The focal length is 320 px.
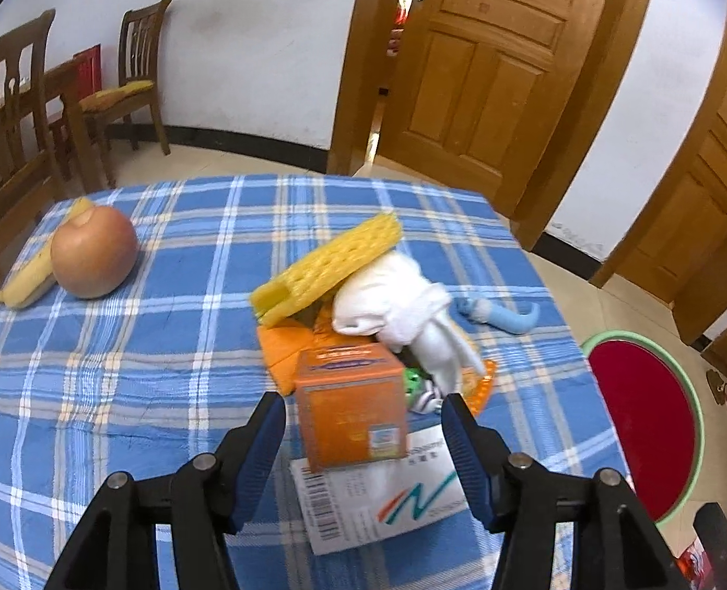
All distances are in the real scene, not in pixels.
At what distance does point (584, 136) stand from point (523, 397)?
117.5 cm

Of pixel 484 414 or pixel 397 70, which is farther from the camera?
pixel 397 70

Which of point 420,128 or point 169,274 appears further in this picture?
point 420,128

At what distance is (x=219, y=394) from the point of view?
0.17 metres

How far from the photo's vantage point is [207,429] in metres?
0.15

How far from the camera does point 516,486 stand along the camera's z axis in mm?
64

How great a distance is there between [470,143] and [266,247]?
55.32 inches

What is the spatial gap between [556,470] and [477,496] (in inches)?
5.89

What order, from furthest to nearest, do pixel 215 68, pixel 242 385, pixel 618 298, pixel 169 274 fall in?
pixel 618 298 > pixel 215 68 > pixel 169 274 > pixel 242 385

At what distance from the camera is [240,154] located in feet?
4.78

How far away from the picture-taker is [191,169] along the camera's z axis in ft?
4.38

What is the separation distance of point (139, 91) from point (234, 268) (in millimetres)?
1578

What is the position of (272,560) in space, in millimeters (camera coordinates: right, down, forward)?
(-45, 128, 112)

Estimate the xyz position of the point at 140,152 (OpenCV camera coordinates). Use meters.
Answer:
(-1.310, -0.868, 1.424)

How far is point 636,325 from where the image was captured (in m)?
1.16

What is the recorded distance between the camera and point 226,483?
2.58 inches

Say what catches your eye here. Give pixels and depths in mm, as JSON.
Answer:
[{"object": "orange box", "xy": [350, 409], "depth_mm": 120}, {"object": "checked tablecloth", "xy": [109, 388], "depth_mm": 148}]

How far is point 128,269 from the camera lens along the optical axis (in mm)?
195
